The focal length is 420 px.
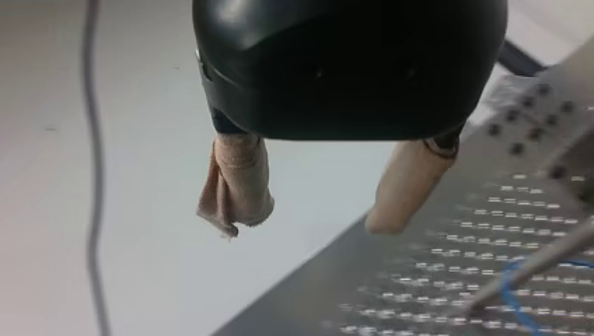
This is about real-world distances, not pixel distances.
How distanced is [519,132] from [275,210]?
0.264m

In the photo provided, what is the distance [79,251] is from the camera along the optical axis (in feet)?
1.146

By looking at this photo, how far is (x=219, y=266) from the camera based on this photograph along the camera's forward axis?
342 mm

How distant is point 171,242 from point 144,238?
22mm

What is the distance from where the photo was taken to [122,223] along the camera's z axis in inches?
14.21

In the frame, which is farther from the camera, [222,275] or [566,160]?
[566,160]

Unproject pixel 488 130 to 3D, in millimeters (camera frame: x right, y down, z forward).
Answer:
(189, -51, 434)

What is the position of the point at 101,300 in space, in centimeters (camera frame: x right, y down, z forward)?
(-15.3, 9.1, 32.6)

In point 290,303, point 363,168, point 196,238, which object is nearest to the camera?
point 290,303

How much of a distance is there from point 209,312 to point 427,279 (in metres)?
0.177

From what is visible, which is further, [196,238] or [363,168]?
[363,168]

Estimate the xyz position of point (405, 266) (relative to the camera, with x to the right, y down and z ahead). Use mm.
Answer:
(86, 71, 355)

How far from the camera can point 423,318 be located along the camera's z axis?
33.5 cm

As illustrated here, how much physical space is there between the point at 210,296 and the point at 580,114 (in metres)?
0.420

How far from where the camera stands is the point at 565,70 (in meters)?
0.485

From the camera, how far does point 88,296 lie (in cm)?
33.0

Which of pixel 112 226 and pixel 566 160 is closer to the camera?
pixel 112 226

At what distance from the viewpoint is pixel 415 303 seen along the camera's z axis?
1.116 ft

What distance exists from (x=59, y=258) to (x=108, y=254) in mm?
40

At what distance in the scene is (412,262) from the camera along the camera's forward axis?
357 mm

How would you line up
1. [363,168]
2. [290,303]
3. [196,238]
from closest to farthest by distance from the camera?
[290,303], [196,238], [363,168]

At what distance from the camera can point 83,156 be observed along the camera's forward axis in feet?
1.335

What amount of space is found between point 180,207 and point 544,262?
27.5cm
